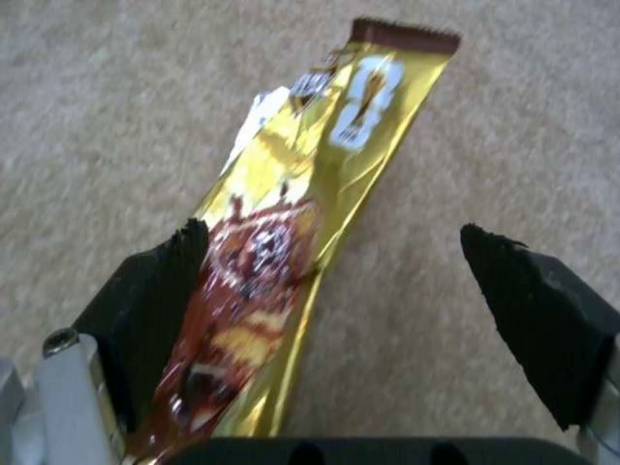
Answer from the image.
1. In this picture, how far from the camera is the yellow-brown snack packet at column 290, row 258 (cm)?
about 12 cm
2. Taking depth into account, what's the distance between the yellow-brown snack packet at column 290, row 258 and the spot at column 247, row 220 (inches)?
about 1 in
